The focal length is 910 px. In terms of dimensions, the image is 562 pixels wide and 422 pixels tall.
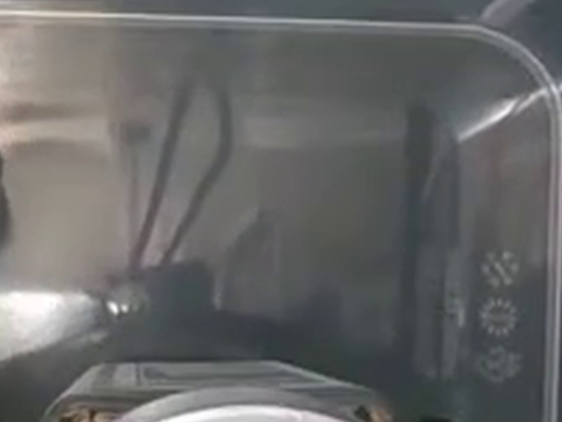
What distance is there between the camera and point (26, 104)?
18.2 centimetres

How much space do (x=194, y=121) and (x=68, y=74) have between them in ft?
0.090

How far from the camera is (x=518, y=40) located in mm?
196

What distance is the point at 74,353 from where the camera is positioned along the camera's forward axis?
17.7 cm

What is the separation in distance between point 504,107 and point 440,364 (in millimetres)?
54

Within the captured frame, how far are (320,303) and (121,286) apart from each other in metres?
0.040

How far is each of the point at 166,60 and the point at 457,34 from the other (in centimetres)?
5.9

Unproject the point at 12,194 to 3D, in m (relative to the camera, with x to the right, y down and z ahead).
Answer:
(-0.055, -0.004, 0.180)

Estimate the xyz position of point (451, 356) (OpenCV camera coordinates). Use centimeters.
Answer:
(3.4, 3.0, 19.0)

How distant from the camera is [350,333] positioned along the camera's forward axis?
187 millimetres

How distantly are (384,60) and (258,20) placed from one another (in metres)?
0.027

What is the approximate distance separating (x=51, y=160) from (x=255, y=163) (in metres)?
0.042

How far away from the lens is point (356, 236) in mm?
190

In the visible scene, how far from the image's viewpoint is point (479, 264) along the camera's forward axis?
7.61 inches

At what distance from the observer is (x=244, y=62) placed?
0.190 m

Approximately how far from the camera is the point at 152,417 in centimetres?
7.6

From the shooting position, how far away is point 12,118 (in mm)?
182

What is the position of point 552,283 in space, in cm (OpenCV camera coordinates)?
(5.4, 1.5, 19.3)
